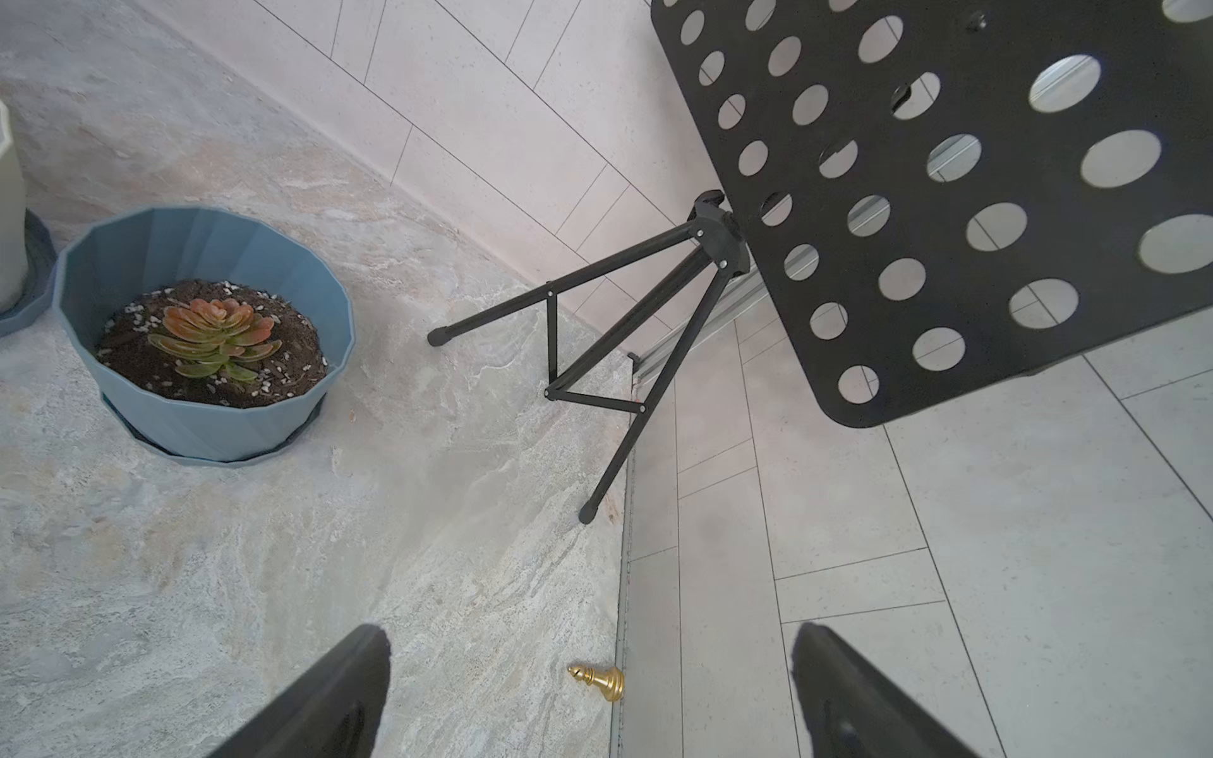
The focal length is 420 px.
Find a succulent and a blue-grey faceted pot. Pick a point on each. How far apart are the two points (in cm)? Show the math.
Succulent: pixel (221, 330), depth ~ 28.5 cm
Blue-grey faceted pot: pixel (153, 248), depth ~ 27.4 cm
Difference across the image ~ 5.9 cm
Depth difference = 28.5 - 27.4 = 1.1 cm
Total distance = sqrt(difference across the image**2 + depth difference**2) = sqrt(5.9**2 + 1.1**2) = 6.0 cm
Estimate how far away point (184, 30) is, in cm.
46.2
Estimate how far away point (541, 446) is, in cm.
52.9
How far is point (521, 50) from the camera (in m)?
0.454
